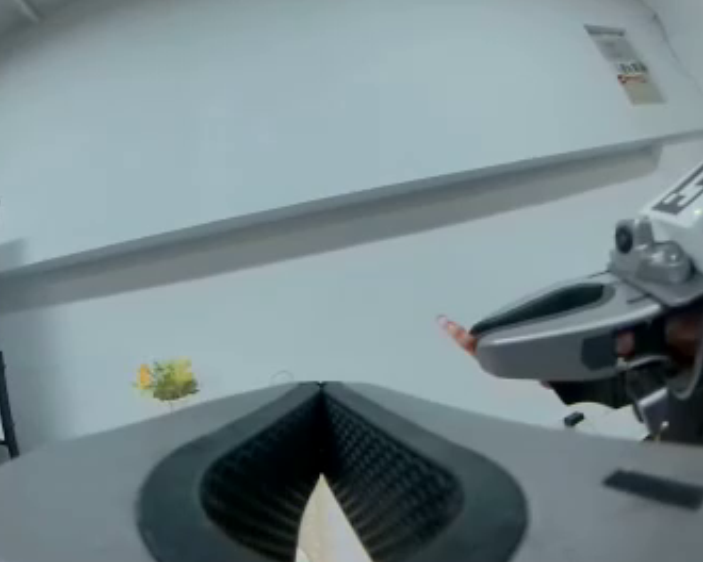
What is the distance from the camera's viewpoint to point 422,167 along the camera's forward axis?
3.583 ft

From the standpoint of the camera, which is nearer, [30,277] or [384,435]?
[384,435]

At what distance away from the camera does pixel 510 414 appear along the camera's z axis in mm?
1204

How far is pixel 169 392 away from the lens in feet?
2.692

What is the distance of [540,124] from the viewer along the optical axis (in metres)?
1.179

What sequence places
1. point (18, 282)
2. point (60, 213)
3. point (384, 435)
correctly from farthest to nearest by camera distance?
point (18, 282), point (60, 213), point (384, 435)

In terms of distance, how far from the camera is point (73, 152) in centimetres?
96.2

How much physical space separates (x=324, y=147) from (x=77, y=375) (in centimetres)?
135.4

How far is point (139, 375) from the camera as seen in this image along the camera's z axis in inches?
30.30

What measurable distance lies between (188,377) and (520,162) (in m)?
1.410

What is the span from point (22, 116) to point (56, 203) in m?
0.616

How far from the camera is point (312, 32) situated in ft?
3.626

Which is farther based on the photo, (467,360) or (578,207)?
(578,207)

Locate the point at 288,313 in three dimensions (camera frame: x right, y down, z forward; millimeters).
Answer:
(-224, 122, 1151)

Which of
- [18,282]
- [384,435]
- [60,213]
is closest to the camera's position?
[384,435]

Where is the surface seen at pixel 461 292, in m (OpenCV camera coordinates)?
(0.415, 0.051, 1.214)

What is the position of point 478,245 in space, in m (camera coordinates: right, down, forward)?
(0.500, -0.128, 1.234)

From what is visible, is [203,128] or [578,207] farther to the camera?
[578,207]

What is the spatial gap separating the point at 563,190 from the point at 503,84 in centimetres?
54.6

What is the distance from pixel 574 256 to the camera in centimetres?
128.0

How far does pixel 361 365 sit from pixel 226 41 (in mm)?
1435

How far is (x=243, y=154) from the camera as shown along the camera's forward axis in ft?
3.380

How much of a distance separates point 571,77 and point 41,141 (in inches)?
99.81
